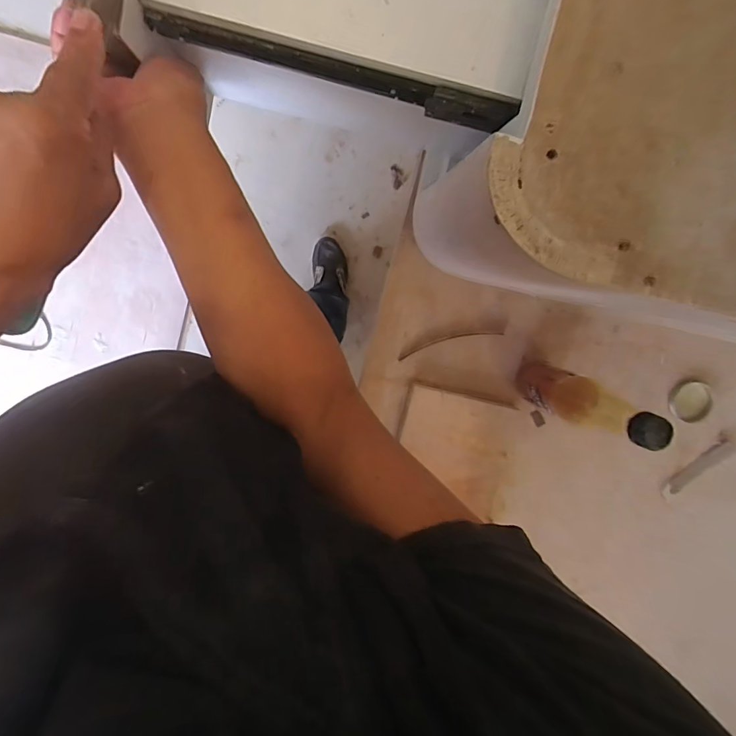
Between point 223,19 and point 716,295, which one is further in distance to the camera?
point 716,295

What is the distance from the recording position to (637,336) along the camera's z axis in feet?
1.93

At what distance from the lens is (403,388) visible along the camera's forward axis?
56.6 centimetres

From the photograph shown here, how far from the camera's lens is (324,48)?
0.939 ft

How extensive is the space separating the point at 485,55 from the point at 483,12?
2.7 cm

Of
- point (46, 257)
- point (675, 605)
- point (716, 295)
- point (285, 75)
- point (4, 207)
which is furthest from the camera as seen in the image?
point (285, 75)

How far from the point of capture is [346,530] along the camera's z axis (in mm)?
220

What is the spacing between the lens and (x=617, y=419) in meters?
0.46

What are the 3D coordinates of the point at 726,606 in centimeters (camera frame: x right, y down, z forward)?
(55.4, 36.7, 74.5)

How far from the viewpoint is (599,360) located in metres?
0.58

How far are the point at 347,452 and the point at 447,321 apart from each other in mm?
321

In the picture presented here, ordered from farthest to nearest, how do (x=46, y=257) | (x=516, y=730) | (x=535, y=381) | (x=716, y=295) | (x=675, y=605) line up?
(x=675, y=605), (x=535, y=381), (x=716, y=295), (x=46, y=257), (x=516, y=730)

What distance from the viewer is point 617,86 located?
0.27 meters

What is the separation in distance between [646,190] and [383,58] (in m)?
0.20

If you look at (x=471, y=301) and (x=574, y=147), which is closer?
(x=574, y=147)

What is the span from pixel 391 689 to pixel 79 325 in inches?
55.59

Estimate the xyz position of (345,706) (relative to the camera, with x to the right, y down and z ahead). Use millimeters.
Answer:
(-8, 114, 157)

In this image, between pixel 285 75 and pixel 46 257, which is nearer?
pixel 46 257

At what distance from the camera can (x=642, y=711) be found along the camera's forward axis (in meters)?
0.17

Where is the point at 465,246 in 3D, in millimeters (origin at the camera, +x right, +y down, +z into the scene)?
(95, -123, 434)

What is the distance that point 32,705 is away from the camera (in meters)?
0.15

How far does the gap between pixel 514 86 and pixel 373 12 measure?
0.11 meters

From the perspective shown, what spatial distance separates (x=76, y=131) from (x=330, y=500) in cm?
24.0
